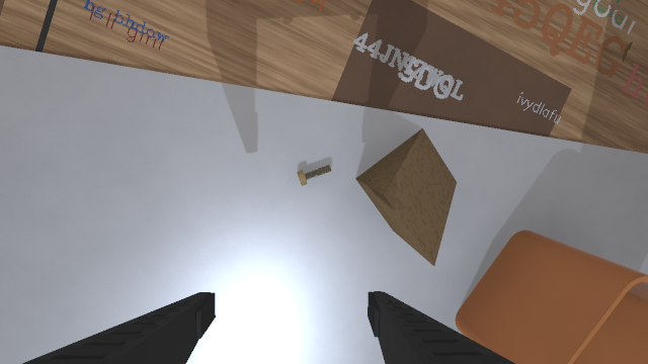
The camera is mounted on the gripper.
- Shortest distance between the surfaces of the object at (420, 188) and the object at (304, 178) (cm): 2
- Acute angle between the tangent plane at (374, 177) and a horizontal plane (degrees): 90
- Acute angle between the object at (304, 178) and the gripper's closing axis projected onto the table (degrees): 19
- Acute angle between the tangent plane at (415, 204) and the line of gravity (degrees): 45
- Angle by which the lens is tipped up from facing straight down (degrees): 11
